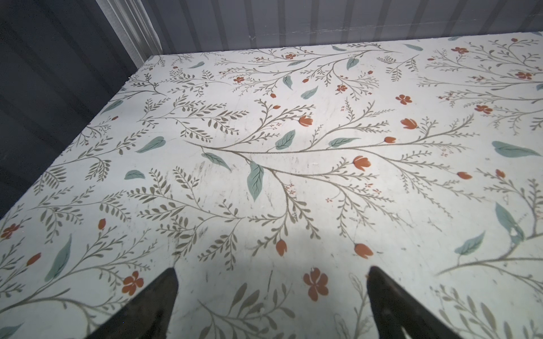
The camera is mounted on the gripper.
- I want to know how far pixel (134, 78) is from the camera. I need it in millimeters. Return JSON.
- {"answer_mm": 308}
- Work out how far pixel (420, 217) is from the camera's viewpoint. I need it in millimeters. Return JSON.
- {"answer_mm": 141}
- Looking at this photo, would you say pixel (84, 124) is nearer to the camera than pixel (112, 147)? Return JSON.
- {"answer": false}
- What is the direct line distance between pixel (134, 78) and pixel (420, 217) (millimeters)? Return JSON.
- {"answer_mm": 410}
- quick q: pixel (438, 128) under 110 millimeters from the cam? Return JSON.
- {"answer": false}
- How far is pixel (57, 93) from me, looking through this camera (millimeters)? Return JSON.
- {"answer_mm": 250}
- Need depth of pixel (446, 97) from the camera. I need it in millimeters. Return JSON.
- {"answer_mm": 214}
